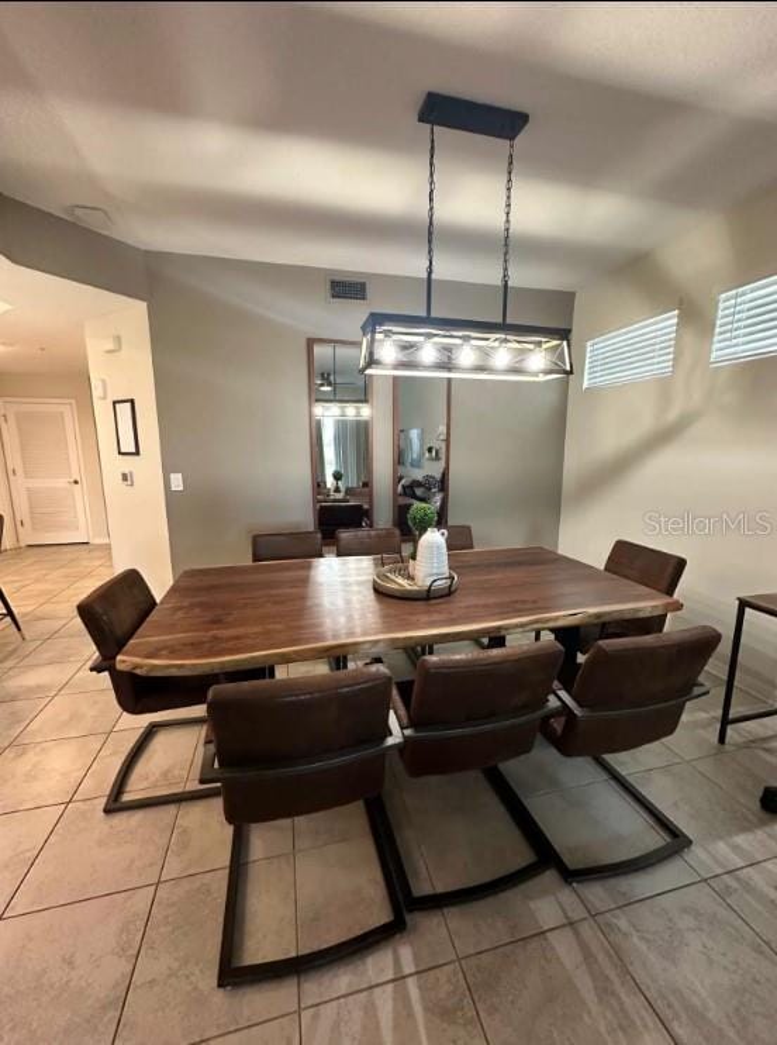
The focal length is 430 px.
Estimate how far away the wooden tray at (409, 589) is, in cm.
193.1
